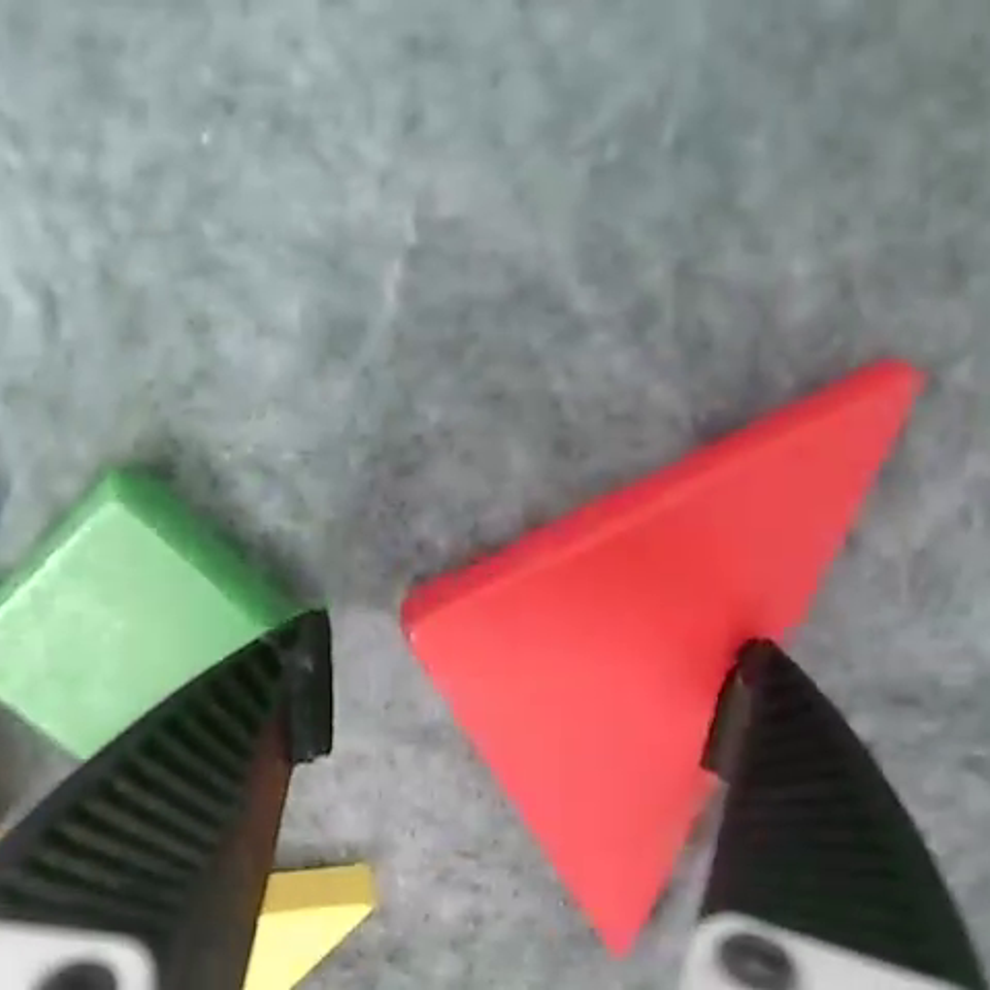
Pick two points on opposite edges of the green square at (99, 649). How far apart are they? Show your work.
True size: about 3.6 cm
Endpoints: (31, 723), (212, 531)
Size in the image = sqrt((212 - 31)^2 + (723 - 531)^2) = 264 px
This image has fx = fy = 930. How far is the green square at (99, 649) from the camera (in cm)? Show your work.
Depth = focal length * true size / size in the image = 930 * 3.6 / 264 = 12.7 cm
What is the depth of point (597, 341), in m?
0.113
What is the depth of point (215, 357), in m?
0.115
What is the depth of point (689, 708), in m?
0.120
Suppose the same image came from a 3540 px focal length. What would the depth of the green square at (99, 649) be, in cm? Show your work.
Depth = focal length * true size / size in the image = 3540 * 3.6 / 264 = 48.3 cm
